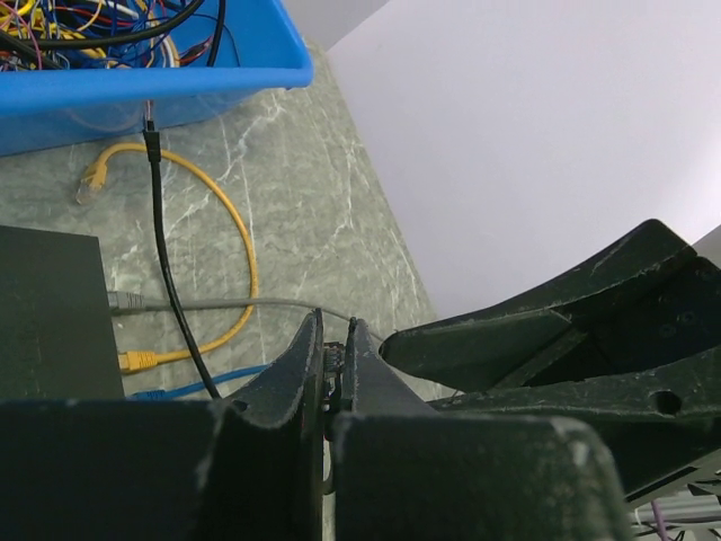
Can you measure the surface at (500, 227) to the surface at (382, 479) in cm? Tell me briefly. Close to 78.2 cm.
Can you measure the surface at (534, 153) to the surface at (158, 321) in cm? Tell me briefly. Close to 63.7 cm.
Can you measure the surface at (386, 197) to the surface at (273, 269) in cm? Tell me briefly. Close to 43.0 cm.
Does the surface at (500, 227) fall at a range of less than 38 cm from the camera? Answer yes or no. no
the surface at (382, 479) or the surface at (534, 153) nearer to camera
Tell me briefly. The surface at (382, 479).
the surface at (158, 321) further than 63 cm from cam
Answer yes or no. no
